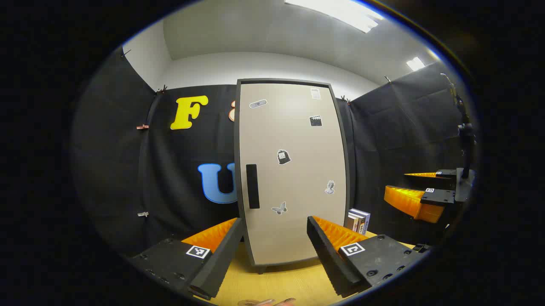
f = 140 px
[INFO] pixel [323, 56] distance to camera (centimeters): 155
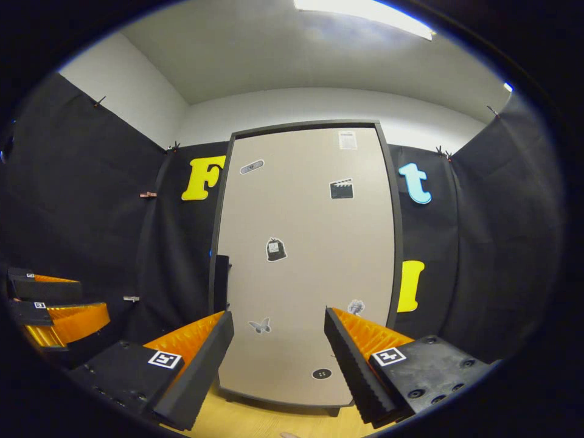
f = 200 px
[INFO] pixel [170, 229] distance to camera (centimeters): 95
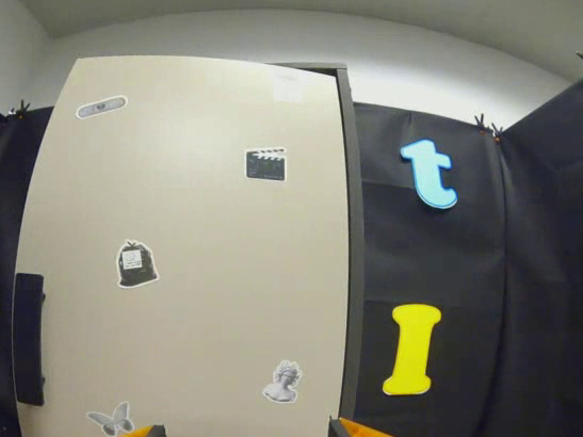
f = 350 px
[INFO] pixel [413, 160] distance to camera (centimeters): 107
